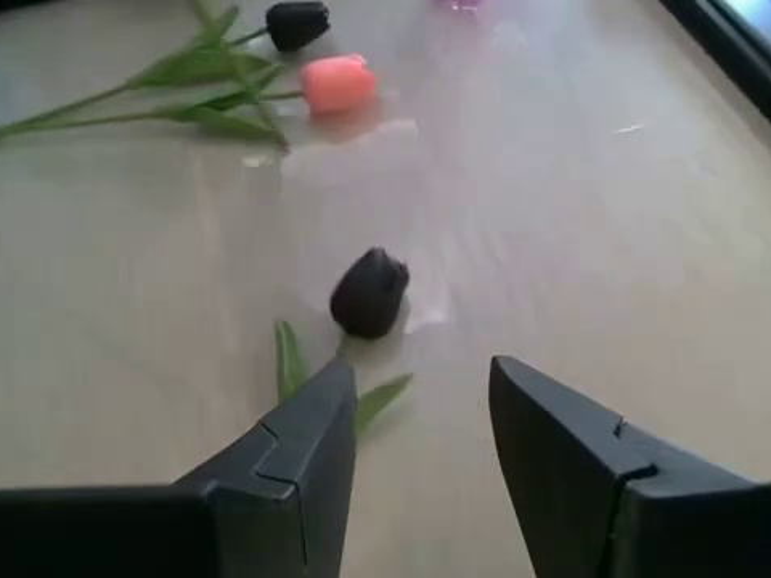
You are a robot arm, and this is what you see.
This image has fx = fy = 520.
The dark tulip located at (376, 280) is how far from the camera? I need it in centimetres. Around 26.0 cm.
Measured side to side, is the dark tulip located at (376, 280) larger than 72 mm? No.
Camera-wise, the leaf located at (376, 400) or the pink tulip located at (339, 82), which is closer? The leaf.
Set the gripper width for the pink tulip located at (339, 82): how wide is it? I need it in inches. Around 1.3 in.
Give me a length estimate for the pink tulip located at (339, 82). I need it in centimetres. Around 5.0 cm.
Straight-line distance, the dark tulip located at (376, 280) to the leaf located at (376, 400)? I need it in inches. Around 2.4 in.
